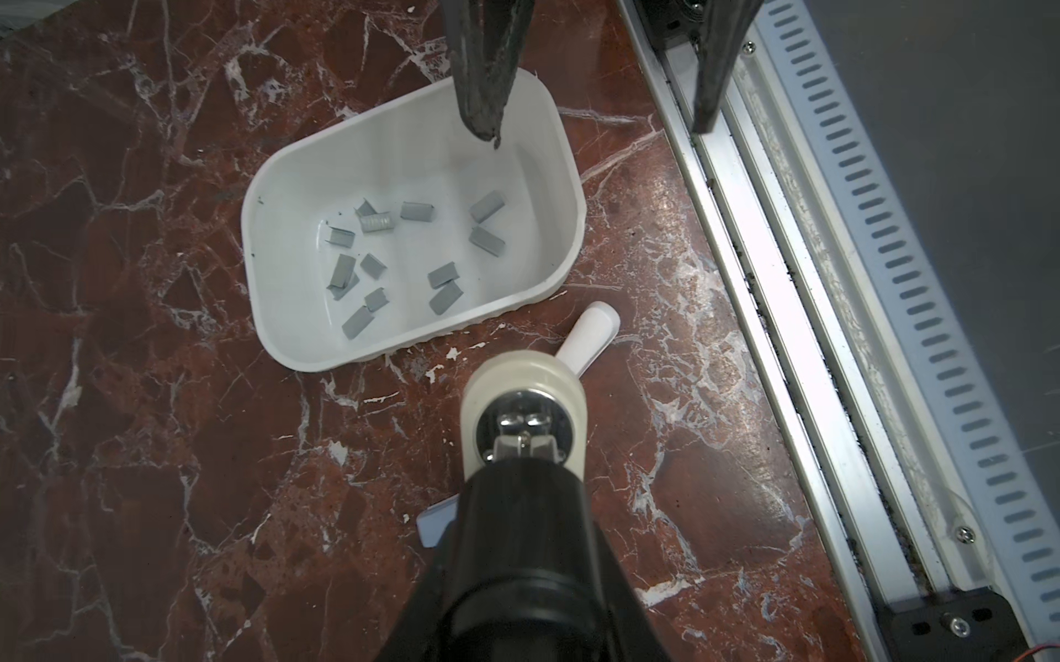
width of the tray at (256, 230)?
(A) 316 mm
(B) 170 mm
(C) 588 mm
B
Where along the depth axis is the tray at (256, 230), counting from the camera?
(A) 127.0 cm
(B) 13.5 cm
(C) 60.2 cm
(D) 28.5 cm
D
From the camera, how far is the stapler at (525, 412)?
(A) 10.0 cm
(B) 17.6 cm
A
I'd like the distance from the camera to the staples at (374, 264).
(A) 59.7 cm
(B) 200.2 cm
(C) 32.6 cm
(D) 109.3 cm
C
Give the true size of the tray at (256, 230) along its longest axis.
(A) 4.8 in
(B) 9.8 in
B
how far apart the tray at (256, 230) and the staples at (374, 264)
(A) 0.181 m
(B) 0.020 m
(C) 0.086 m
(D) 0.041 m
C
